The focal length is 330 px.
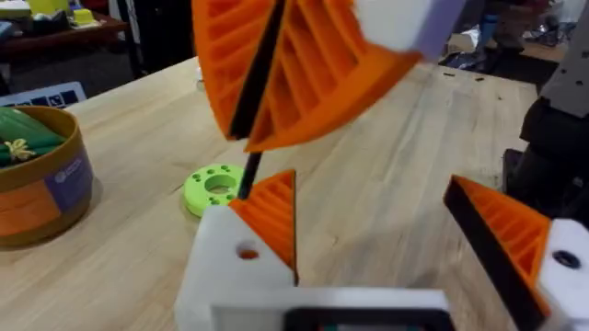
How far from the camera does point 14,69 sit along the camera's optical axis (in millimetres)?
2877

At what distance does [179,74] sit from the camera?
73.7cm

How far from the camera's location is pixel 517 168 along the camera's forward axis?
0.433 metres

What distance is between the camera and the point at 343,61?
0.113m

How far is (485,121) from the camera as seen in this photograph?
0.634m

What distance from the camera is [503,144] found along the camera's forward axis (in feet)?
1.862

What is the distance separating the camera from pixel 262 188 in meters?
0.144

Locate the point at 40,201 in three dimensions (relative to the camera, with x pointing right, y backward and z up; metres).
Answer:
(-0.243, -0.323, -0.032)

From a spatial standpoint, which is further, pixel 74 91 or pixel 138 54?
pixel 138 54

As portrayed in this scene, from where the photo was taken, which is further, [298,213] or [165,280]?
[298,213]

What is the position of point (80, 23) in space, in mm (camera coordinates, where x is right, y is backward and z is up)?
(-869, -1377, 598)

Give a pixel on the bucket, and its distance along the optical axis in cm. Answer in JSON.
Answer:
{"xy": [37, 175], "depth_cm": 30.8}

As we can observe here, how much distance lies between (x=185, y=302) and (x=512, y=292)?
0.434ft

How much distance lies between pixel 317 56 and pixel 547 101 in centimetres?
35.4

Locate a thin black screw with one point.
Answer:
(247,175)

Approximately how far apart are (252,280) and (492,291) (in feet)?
1.032

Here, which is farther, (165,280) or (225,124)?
(165,280)

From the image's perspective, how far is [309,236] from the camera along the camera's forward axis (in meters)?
0.377

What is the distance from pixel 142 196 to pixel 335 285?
0.257 meters
